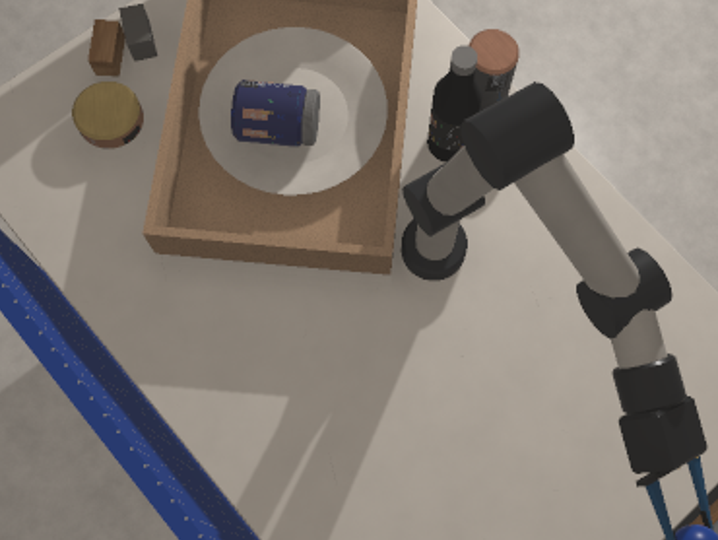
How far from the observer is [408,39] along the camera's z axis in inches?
50.61

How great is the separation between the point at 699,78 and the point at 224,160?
1558 millimetres

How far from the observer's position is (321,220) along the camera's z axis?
50.68 inches

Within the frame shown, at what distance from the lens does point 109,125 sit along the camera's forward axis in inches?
50.99

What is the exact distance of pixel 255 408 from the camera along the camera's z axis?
47.97 inches

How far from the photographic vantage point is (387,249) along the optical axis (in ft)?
3.93

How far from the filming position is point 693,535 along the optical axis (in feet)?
3.03

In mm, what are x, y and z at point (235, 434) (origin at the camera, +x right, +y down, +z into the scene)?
(-147, 196, 1210)

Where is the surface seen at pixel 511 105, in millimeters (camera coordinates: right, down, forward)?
(121, -131, 772)

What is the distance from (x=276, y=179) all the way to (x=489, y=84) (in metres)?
0.30

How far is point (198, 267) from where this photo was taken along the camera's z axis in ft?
4.18

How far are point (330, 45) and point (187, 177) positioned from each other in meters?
0.27

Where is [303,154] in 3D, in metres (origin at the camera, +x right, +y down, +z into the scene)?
(-0.073, -0.154, 1.311)

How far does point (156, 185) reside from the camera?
1.23m

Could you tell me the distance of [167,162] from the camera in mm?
1246
